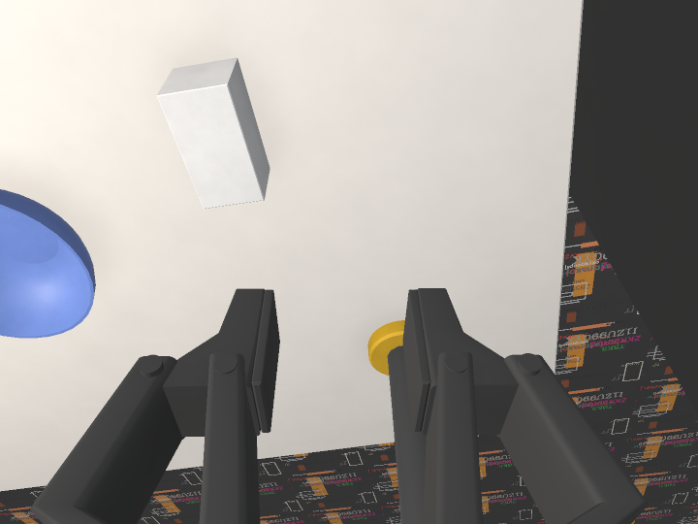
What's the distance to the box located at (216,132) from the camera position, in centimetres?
42.2 centimetres
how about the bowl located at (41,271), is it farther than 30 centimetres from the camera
Yep
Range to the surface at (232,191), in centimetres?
45.9 centimetres
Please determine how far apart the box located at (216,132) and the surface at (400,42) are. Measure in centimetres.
16.5 centimetres
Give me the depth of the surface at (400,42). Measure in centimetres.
43.2 centimetres
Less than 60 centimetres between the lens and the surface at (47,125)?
Yep
